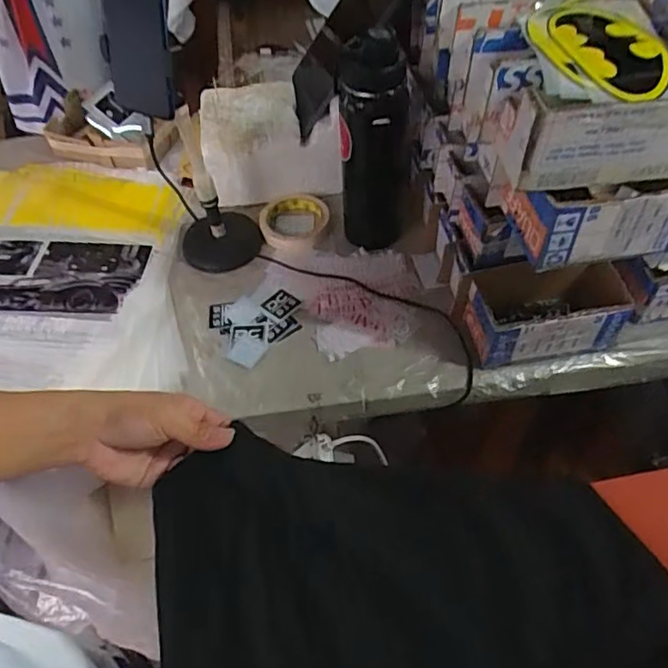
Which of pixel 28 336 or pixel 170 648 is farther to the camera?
pixel 28 336

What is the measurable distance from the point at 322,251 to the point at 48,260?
1.252 feet

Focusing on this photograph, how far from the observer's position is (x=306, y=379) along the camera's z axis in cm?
65.6

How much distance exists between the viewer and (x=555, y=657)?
38.6cm

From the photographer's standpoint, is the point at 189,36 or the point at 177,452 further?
the point at 189,36

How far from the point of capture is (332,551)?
44.3 centimetres

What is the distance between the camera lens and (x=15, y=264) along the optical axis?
0.797 metres

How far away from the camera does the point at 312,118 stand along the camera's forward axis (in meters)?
0.761

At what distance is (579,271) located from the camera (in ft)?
2.236

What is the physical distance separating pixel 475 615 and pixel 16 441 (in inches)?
13.74

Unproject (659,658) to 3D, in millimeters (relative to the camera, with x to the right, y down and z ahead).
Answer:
(201, 200, 359)

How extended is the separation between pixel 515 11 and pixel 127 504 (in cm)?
84.9

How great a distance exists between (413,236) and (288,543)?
0.468m

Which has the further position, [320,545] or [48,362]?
[48,362]

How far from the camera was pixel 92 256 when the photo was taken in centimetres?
80.3

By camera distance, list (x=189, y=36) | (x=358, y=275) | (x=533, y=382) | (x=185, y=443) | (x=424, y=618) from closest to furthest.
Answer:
(x=424, y=618) < (x=185, y=443) < (x=533, y=382) < (x=358, y=275) < (x=189, y=36)

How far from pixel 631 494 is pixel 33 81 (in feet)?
5.348

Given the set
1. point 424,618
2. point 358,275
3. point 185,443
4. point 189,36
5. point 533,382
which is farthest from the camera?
point 189,36

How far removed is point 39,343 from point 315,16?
1.098 meters

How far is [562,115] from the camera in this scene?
41.2 centimetres

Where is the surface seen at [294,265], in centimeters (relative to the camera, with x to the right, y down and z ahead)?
(-5.3, -9.2, 77.7)

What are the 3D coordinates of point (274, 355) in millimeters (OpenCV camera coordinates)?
(-71, 25, 687)

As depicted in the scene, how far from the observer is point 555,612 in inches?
15.55
